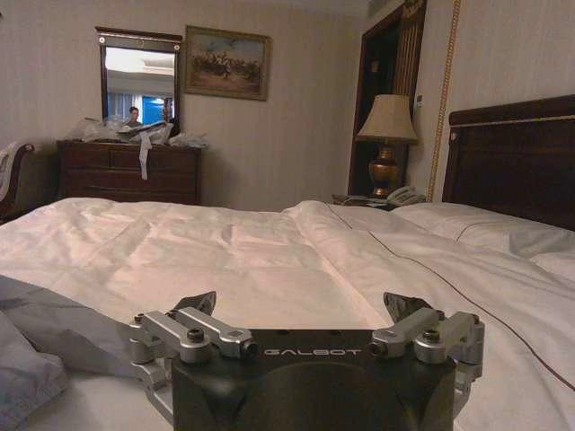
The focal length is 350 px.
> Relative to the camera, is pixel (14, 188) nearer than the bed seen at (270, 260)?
No
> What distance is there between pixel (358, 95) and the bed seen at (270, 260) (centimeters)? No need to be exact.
Pixel (358, 95) and the bed seen at (270, 260) sit about 315 cm from each other.
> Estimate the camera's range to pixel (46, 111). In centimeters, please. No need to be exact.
From the viewpoint of this photo, pixel (46, 111) is 324 cm away.
